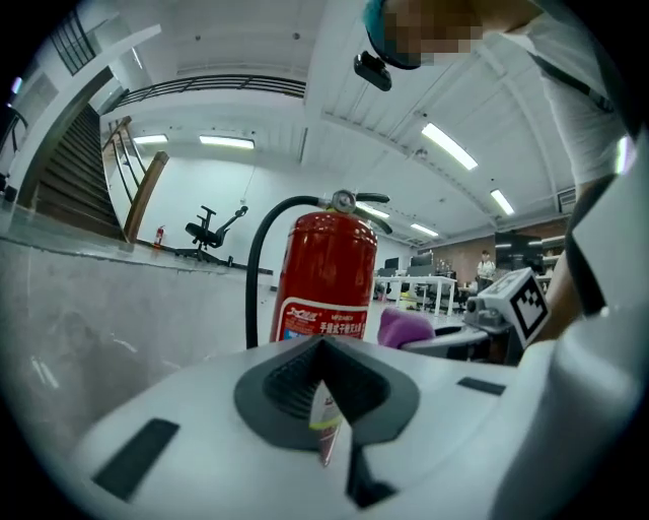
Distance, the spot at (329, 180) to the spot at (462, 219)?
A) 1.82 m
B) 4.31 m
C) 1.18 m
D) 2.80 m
B)
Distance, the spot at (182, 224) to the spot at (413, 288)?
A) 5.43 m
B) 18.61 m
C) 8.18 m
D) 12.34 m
A)
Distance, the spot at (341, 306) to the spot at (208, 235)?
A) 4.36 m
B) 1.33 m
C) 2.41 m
C)
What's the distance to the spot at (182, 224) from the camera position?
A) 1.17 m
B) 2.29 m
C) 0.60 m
B)
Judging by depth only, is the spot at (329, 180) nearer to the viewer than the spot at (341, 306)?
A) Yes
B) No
B)
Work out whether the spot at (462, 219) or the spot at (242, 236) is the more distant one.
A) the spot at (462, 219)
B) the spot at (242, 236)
A)
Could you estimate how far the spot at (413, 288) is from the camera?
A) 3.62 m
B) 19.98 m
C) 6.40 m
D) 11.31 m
A)
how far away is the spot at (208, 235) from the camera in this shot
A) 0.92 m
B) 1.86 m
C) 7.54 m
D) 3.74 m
B)
